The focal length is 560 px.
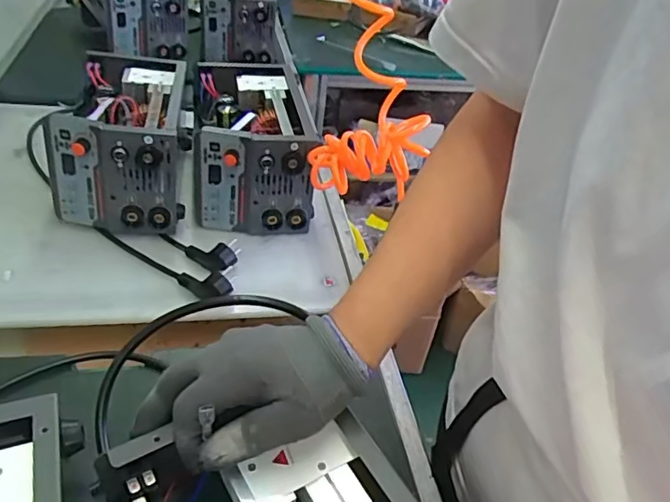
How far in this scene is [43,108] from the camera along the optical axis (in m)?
1.050

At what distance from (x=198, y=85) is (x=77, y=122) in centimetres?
27.8

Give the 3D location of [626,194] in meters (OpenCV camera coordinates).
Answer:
(0.114, -0.022, 0.224)

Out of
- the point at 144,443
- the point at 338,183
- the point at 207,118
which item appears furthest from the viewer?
the point at 207,118

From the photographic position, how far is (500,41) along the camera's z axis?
33.3 centimetres

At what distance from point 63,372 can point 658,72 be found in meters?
0.584

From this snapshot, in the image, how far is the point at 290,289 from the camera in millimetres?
746

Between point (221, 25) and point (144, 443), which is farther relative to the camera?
point (221, 25)

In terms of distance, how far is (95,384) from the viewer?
58.1 cm

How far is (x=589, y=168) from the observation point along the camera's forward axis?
9.22 inches

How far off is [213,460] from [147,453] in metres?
0.050

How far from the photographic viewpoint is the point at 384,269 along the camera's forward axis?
38.2 centimetres

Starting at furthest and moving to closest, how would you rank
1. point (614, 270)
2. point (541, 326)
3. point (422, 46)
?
point (422, 46)
point (541, 326)
point (614, 270)

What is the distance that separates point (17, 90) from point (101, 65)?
0.321 metres

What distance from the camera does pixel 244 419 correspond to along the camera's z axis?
0.351 metres

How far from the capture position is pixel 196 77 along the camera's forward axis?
918mm

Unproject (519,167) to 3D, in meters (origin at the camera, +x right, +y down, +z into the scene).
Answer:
(0.097, -0.044, 0.299)

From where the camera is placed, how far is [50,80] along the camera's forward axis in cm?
110.9

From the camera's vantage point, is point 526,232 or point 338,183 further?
point 338,183

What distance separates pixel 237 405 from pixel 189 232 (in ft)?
1.637

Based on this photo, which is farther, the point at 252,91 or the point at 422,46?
the point at 422,46

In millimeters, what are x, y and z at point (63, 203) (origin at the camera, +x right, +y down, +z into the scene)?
(-374, -66, 771)

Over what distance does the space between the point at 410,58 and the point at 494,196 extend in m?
1.204
